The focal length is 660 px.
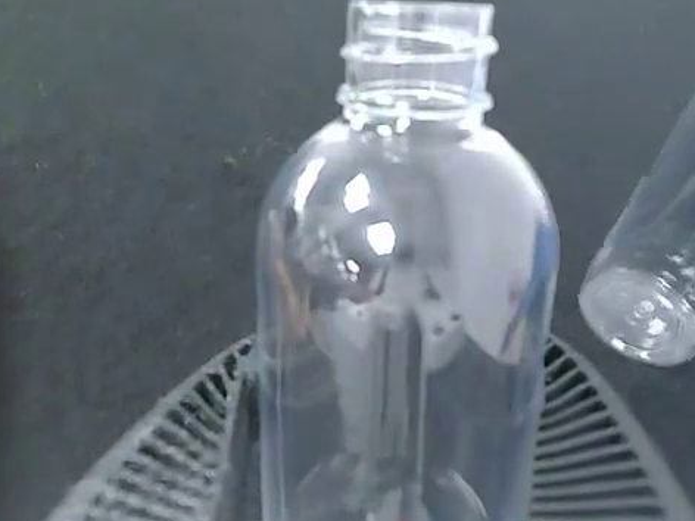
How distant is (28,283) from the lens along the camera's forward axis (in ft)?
0.739

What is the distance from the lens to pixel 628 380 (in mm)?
210

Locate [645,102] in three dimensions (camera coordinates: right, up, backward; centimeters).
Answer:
(14.2, 7.5, -31.2)

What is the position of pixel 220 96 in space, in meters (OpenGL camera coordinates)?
(-0.055, 0.072, -0.295)

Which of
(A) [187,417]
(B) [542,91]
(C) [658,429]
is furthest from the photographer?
(B) [542,91]

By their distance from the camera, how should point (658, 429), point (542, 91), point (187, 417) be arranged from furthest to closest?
point (542, 91), point (658, 429), point (187, 417)

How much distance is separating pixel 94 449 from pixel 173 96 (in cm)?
16.2

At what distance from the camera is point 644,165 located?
0.905 ft

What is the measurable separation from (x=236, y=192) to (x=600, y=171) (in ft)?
0.496

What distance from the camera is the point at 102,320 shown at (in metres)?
0.218

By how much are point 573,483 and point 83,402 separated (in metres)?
0.142

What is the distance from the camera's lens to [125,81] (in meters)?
0.294

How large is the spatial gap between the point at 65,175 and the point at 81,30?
96 millimetres

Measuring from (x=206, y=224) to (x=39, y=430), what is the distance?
0.298 ft

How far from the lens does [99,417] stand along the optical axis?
0.637ft

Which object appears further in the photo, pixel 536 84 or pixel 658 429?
pixel 536 84

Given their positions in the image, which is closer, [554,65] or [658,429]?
[658,429]

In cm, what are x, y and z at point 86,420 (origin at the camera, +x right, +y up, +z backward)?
(-7.4, -4.6, -19.3)

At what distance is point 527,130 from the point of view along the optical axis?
0.291 meters

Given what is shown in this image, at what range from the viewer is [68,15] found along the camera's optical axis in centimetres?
32.2

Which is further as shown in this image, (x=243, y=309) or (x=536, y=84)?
(x=536, y=84)

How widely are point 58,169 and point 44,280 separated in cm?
5.3

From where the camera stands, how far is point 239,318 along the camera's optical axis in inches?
8.64
